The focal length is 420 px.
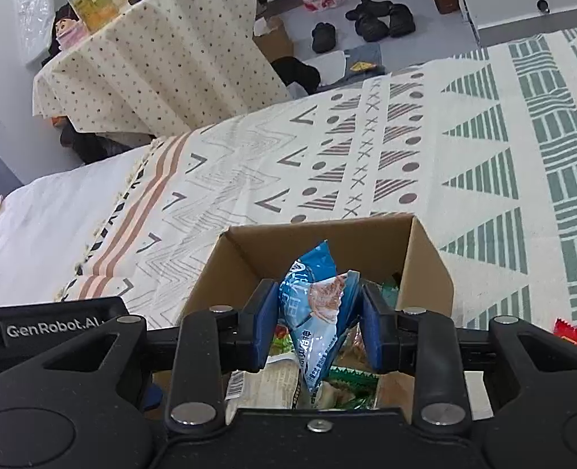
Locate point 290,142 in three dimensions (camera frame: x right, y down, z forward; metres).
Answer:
(0.003, -0.127, 0.576)

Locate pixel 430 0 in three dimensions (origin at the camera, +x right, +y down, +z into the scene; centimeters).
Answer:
(68.1, -112.0, 174.3)

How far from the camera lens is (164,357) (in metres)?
0.095

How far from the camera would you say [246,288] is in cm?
33.5

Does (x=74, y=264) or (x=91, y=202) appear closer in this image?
(x=74, y=264)

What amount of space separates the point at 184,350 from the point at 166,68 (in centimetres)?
84.0

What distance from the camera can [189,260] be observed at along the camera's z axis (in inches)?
19.17

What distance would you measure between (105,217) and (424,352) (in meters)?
0.699

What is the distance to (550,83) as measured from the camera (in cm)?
38.9

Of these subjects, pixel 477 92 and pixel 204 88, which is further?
pixel 204 88

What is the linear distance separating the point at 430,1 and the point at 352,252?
6.367ft

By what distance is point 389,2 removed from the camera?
1803 mm

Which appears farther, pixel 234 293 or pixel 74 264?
pixel 74 264

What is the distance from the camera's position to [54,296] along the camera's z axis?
59.6 centimetres

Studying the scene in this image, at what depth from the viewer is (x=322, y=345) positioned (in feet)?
0.415

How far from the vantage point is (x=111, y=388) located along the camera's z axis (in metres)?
0.067

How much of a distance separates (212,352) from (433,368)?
42 millimetres

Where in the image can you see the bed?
(563, 154)
